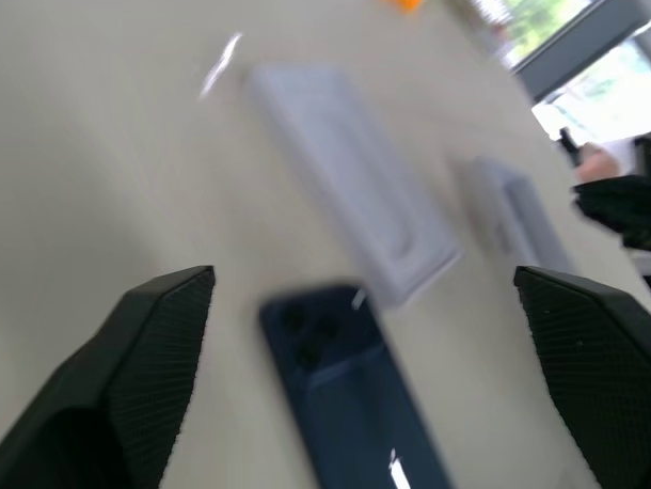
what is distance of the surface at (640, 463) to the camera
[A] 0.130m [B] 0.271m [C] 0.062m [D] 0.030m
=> [C] 0.062m
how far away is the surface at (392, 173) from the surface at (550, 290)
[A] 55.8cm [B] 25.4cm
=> [B] 25.4cm
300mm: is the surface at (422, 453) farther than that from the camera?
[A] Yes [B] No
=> [B] No
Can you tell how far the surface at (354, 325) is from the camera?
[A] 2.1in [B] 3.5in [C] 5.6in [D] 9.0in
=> [D] 9.0in
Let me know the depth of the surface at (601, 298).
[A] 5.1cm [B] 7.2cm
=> [B] 7.2cm
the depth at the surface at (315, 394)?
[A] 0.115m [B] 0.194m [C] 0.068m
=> [B] 0.194m
